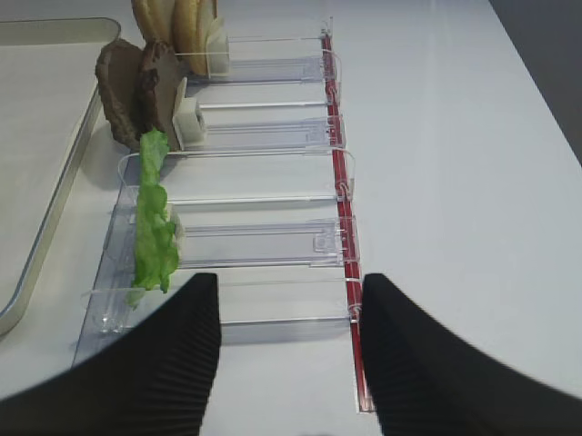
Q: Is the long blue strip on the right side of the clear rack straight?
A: Yes, but it's red, not blue.
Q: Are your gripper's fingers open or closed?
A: Open
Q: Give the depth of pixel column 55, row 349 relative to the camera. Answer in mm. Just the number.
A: 294
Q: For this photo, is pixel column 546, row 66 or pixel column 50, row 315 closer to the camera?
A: pixel column 50, row 315
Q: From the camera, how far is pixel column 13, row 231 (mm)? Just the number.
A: 349
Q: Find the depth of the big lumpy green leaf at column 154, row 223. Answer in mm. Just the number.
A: 240
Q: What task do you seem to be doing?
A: Probably handling toy sandwich ingredients
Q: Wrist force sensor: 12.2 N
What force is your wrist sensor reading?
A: 12.2 N
